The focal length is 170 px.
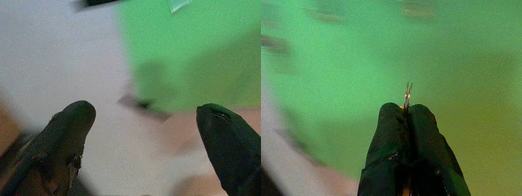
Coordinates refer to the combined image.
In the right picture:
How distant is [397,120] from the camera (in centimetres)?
7.2

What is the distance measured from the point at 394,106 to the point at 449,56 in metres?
0.061

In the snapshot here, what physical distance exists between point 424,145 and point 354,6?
0.417 feet

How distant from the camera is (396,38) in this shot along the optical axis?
0.132 metres

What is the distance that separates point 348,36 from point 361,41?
0.048 feet

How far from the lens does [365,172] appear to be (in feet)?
0.199

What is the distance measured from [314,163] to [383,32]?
13.24 inches

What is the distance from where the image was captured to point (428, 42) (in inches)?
4.77

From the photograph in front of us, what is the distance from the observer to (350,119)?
213 mm

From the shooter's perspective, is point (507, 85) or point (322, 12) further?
point (322, 12)

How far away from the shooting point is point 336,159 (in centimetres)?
28.9

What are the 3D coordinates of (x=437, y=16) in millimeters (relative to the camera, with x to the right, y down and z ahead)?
(30, -53, 110)

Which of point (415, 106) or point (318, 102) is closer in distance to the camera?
point (415, 106)

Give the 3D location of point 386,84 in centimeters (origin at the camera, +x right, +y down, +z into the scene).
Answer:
(-0.5, -1.1, 15.8)

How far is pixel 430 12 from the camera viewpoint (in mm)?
111

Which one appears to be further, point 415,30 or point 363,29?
point 363,29

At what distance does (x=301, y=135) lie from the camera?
0.311 metres
